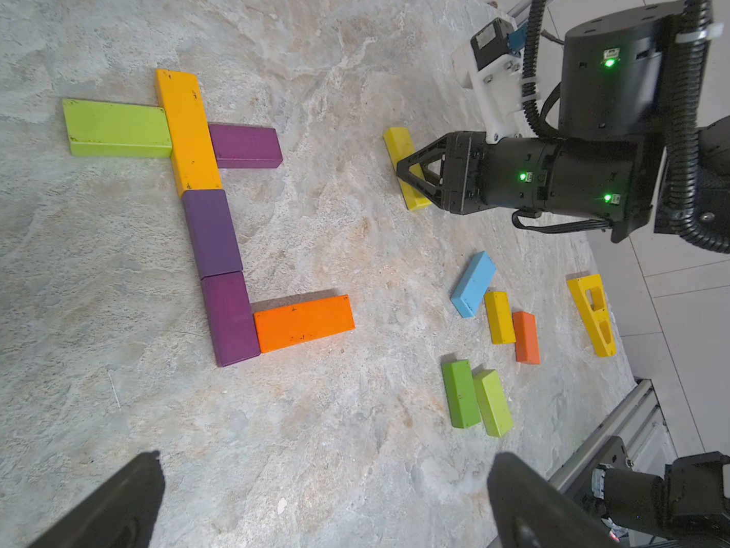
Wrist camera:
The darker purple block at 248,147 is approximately 3.2cm in width.
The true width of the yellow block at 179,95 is 2.7cm.
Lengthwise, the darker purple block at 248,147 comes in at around 5.4cm.
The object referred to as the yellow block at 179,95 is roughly 8.7cm long.
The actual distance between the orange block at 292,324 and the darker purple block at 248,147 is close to 13.7cm.
